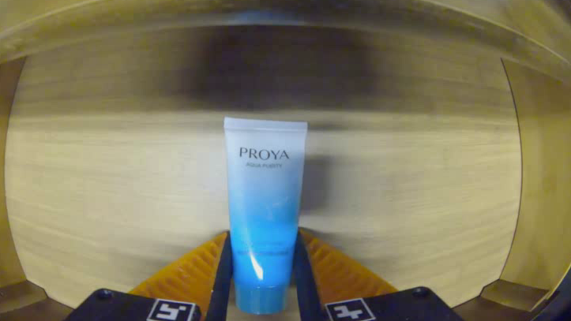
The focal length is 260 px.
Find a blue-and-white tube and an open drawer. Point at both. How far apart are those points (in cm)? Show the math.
Blue-and-white tube: at (264, 208), depth ≈ 10.7 cm
Open drawer: at (110, 195), depth ≈ 13.2 cm
Difference in the image plane ≈ 9.7 cm
Depth difference = 13.2 − 10.7 = 2.5 cm
Distance = √(difference in the image plane² + depth difference²) = √(9.7² + 2.5²) = 10.0 cm
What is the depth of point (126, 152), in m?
0.138
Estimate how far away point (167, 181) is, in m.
0.136
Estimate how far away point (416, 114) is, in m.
0.148
